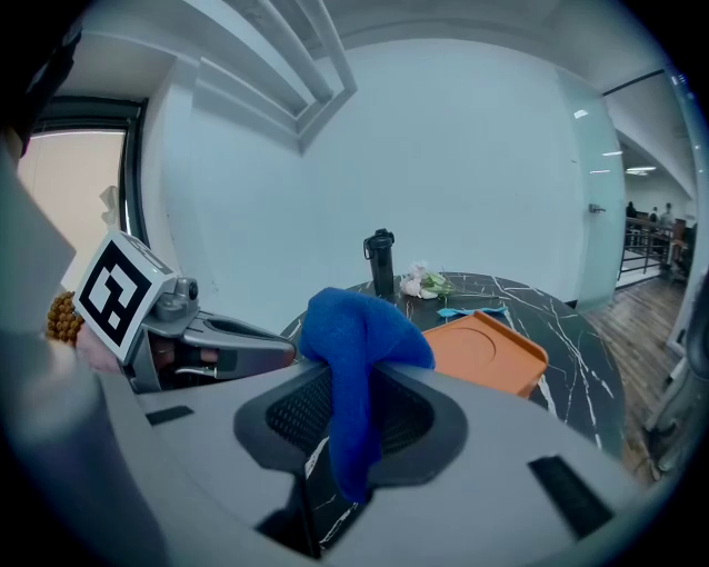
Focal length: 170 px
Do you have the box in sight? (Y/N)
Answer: Y.
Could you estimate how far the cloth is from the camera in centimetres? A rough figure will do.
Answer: 10 cm.
